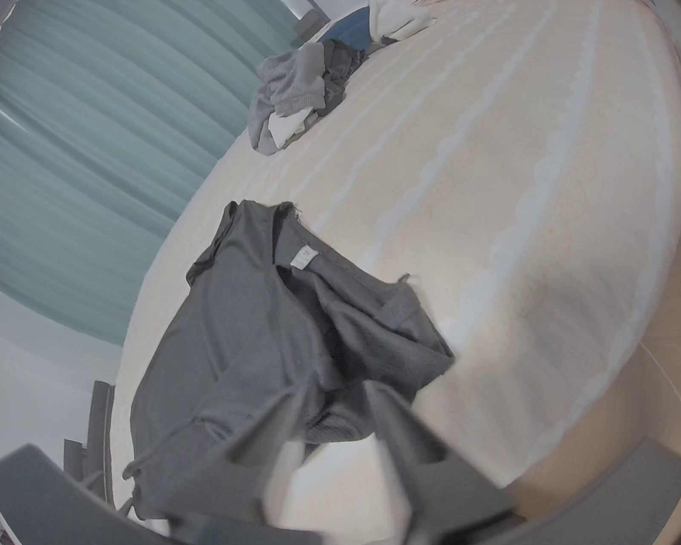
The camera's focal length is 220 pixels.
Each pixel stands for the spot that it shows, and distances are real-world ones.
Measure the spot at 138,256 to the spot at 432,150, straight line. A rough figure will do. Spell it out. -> Two hundred fourteen centimetres
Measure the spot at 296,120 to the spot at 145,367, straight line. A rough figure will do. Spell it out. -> Sixty-four centimetres
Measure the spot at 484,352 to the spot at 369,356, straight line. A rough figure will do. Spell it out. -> Six centimetres
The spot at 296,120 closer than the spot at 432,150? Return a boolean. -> False
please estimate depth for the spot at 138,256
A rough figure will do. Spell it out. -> One hundred forty-one centimetres
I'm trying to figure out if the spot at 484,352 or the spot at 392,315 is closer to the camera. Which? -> The spot at 484,352
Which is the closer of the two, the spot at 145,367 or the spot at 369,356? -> The spot at 369,356
